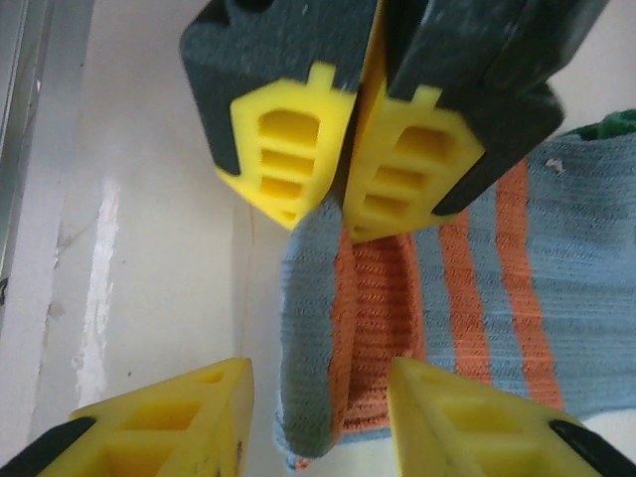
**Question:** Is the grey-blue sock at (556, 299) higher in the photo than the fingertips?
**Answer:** Yes.

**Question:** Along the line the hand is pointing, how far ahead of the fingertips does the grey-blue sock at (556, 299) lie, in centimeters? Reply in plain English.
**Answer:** Along the gripper's pointing direction, the grey-blue sock at (556, 299) lies ahead of the fingertips by 4.0 centimeters.

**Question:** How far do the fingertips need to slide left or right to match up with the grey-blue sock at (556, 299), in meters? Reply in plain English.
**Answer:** Lining my fingers up with the grey-blue sock at (556, 299) takes a sideways move of 0.080 meters to the right.

